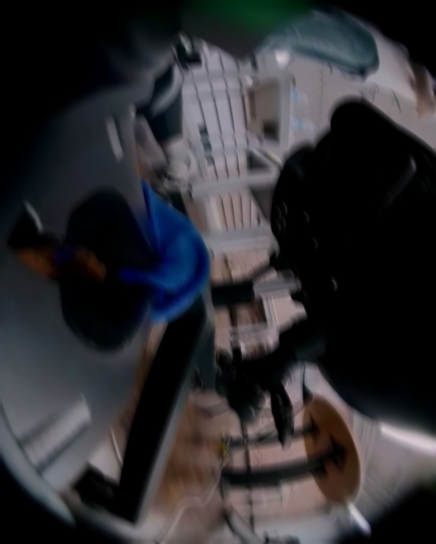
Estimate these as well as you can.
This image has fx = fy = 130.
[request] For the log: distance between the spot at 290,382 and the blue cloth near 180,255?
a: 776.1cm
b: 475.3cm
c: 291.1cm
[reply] c
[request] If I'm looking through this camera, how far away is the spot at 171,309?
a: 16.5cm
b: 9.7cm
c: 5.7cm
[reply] b
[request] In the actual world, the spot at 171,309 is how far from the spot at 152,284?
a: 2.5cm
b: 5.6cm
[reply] a
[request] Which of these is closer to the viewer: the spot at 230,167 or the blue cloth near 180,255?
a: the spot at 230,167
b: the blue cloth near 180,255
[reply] b
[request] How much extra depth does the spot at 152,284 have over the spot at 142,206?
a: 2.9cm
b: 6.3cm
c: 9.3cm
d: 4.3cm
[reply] a
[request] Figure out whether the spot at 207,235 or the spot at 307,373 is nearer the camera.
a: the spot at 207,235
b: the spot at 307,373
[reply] a
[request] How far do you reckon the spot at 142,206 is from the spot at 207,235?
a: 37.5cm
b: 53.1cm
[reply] b
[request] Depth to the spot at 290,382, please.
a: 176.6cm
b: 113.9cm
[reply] a
